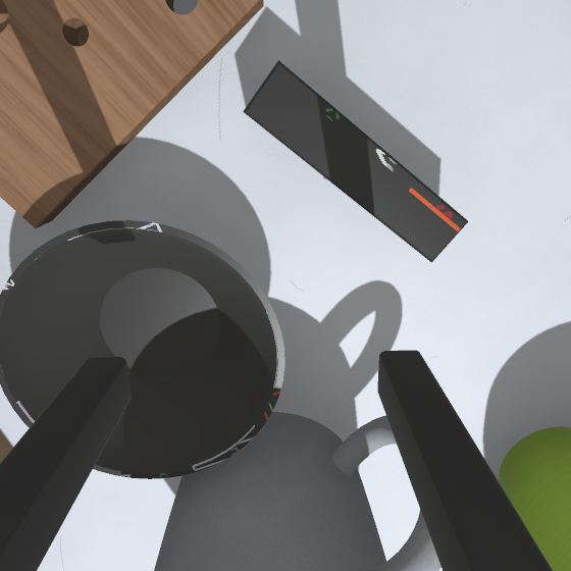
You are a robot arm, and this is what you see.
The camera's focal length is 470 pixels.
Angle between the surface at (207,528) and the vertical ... 1°
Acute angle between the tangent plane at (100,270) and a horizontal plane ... 49°
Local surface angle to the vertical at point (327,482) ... 2°
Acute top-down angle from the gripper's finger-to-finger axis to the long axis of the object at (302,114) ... 39°
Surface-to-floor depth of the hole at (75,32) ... 0.01 m
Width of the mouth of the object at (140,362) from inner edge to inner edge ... 0.09 m
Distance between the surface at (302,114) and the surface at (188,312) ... 0.08 m
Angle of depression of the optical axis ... 70°
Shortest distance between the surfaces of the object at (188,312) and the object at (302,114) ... 0.04 m
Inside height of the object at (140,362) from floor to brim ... 0.03 m
